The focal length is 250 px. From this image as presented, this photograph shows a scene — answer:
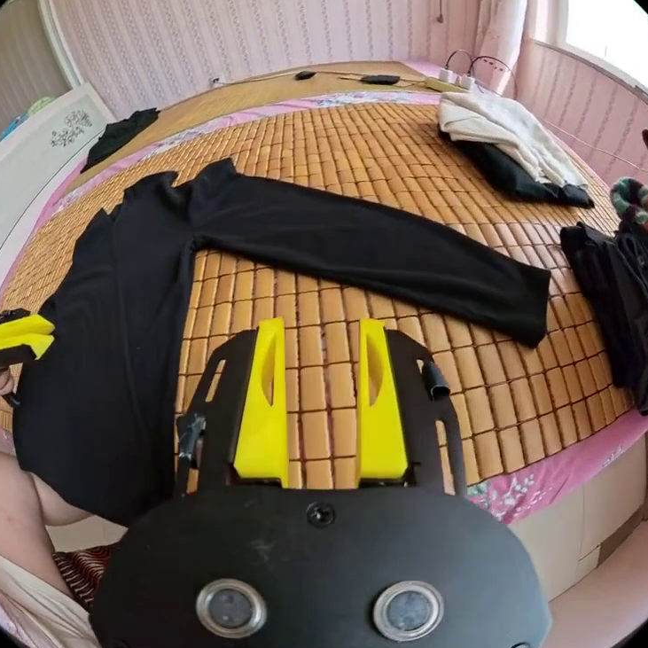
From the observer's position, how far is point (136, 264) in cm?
30.4

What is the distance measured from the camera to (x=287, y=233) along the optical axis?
280 mm

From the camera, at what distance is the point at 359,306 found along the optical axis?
23.6 centimetres

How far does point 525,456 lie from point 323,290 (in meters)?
0.247

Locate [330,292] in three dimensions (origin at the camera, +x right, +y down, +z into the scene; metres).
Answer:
(0.006, -0.032, 0.246)

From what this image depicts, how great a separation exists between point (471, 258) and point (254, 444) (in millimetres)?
277

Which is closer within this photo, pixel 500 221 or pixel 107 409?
pixel 107 409

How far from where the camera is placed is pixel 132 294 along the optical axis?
0.277 meters

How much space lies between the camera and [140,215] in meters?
0.368

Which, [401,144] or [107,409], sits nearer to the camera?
[107,409]

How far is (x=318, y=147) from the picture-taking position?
399 mm

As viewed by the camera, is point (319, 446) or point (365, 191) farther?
point (365, 191)

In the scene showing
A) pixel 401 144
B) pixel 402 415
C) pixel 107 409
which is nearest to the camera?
pixel 402 415

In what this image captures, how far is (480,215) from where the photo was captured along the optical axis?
276 mm

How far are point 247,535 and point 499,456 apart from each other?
0.213m

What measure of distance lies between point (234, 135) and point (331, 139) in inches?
10.71

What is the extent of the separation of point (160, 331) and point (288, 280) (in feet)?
0.511

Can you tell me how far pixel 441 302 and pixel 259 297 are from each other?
183 mm

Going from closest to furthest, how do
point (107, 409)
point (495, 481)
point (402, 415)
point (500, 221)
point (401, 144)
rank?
point (402, 415), point (495, 481), point (107, 409), point (500, 221), point (401, 144)

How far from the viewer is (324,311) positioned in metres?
0.237

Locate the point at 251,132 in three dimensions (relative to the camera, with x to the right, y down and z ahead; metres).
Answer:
(-0.176, -0.463, 0.483)

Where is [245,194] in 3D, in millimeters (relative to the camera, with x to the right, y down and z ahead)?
(-119, -194, 335)

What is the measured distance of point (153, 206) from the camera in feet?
1.222
